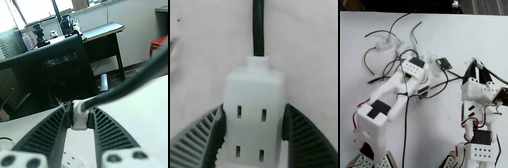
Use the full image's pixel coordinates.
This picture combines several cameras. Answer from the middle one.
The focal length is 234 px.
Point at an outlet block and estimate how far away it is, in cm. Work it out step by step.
Position in the image: (252, 102)
Edges: (249, 165), (259, 56)
Size in pixels = √((259 - 249)² + (165 - 56)²) = 109 px
Actual size ≈ 5.5 cm
Depth = focal length × actual size / size in pixels = 234 × 5.5 / 109 = 11.8 cm
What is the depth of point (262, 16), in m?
0.115
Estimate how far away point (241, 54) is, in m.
0.123
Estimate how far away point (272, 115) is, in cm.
11.4
